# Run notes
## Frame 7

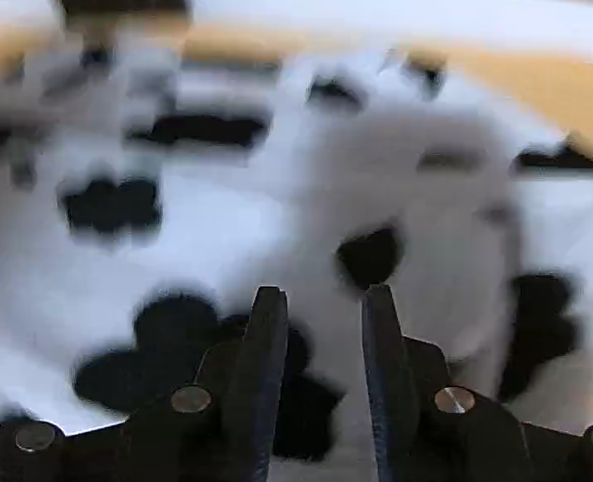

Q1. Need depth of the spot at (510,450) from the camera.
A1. 6.8 centimeters

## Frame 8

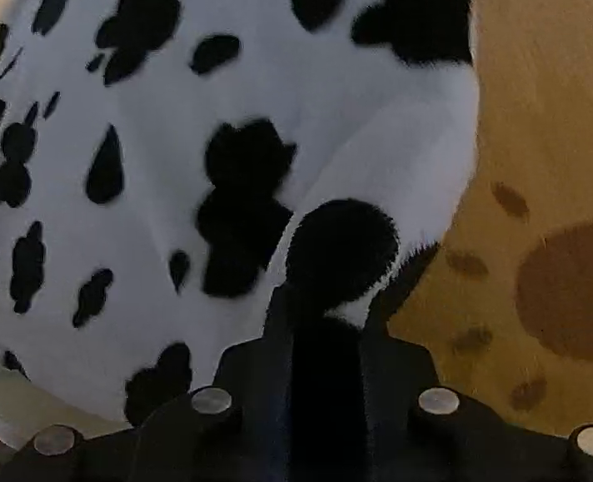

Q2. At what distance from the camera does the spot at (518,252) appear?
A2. 15.1 centimeters

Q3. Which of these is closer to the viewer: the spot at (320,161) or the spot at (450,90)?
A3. the spot at (450,90)

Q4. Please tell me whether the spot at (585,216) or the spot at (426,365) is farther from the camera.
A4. the spot at (585,216)

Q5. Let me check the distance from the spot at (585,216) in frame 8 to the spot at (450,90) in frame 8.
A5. 5.9 centimeters

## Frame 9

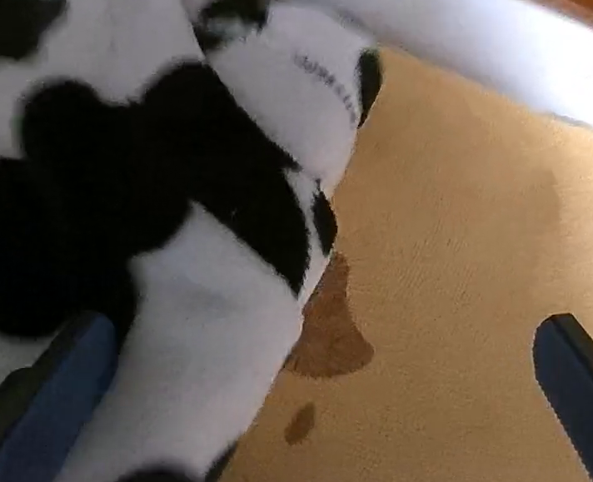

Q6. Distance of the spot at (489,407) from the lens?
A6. 15.7 centimeters

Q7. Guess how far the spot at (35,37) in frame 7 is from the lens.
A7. 38.4 centimeters

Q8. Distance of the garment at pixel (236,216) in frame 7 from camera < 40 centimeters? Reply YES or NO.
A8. YES

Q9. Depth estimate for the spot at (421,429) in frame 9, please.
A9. 15.4 centimeters

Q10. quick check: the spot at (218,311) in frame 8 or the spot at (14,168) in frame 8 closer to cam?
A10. the spot at (218,311) in frame 8

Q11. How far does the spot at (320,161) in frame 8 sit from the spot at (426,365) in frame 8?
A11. 10.4 centimeters

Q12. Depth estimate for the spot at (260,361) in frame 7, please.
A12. 9.5 centimeters

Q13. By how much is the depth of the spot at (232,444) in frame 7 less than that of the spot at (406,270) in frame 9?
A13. 9.8 centimeters

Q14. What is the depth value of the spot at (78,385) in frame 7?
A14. 14.9 centimeters

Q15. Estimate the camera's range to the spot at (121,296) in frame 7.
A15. 17.3 centimeters

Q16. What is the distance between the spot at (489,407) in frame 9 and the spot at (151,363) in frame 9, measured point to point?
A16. 11.3 centimeters

